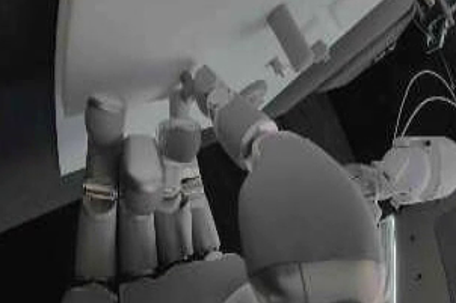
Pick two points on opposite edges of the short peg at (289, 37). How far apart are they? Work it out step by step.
True size: about 4.0 cm
Edges: (273, 8), (307, 67)
Size in pixels = sqrt((307 - 273)^2 + (67 - 8)^2) = 68 px
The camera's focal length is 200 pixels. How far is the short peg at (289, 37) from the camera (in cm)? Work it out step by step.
Distance = focal length * true size / size in pixels = 200 * 4.0 / 68 = 11.8 cm
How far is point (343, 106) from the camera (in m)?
3.07
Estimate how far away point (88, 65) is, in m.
0.08
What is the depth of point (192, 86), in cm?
12.3
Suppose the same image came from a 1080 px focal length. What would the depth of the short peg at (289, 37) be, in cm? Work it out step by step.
Distance = focal length * true size / size in pixels = 1080 * 4.0 / 68 = 63.5 cm
